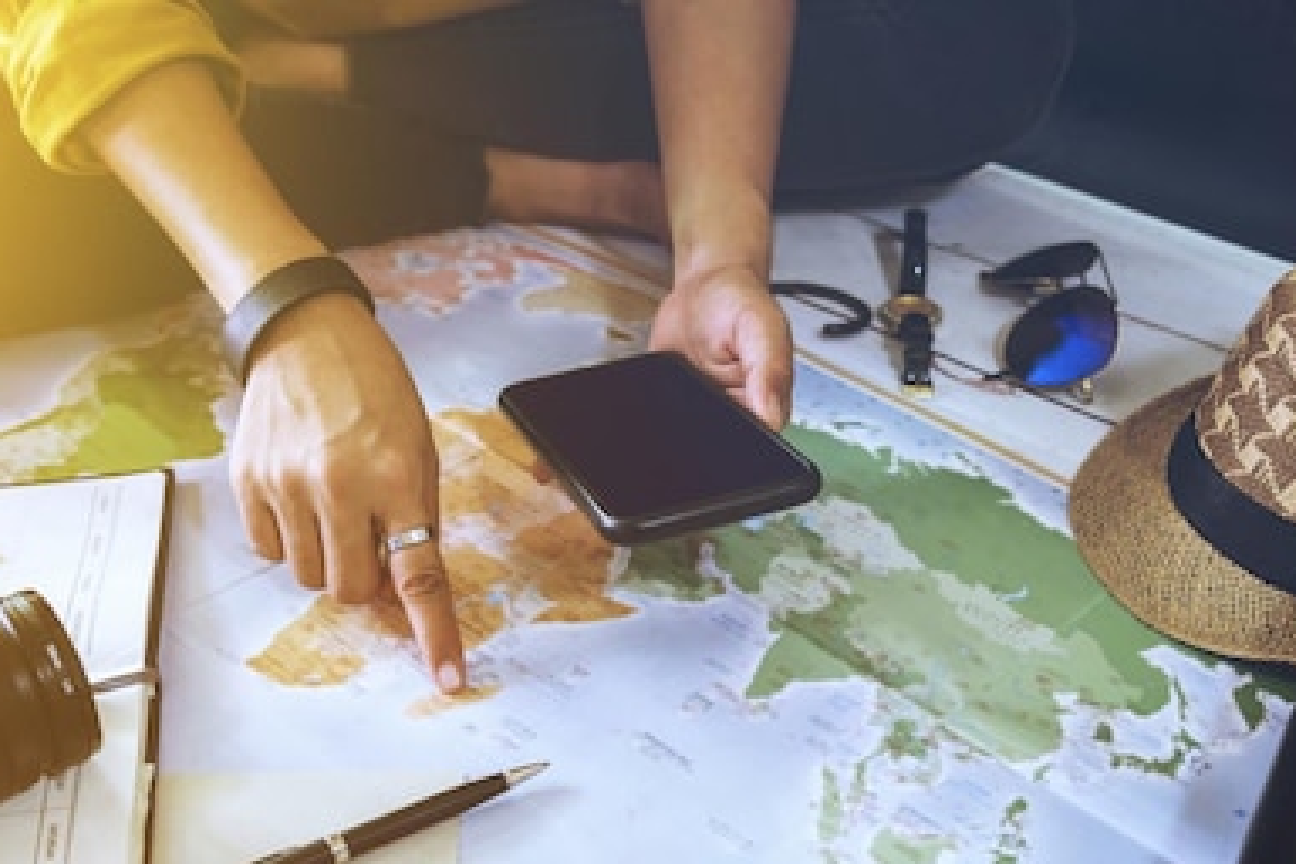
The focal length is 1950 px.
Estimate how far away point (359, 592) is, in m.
0.71
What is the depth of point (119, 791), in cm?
62.7
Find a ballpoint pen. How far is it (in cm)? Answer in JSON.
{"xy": [339, 845], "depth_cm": 61.6}
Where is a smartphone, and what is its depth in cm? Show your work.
Pixel: (656, 447)
Edge pixels: (497, 399), (818, 491)
Apparent size = sqrt((818 - 497)^2 + (491 - 399)^2) = 334 px
Actual size: about 12.6 cm
Depth = focal length * actual size / apparent size = 1950 * 12.6 / 334 = 73.6 cm
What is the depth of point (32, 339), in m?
0.89
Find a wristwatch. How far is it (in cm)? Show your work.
Pixel: (912, 308)
Edge pixels: (912, 207), (919, 396)
Apparent size = sqrt((919 - 912)^2 + (396 - 207)^2) = 189 px
Actual size: about 8.7 cm
Depth = focal length * actual size / apparent size = 1950 * 8.7 / 189 = 89.8 cm
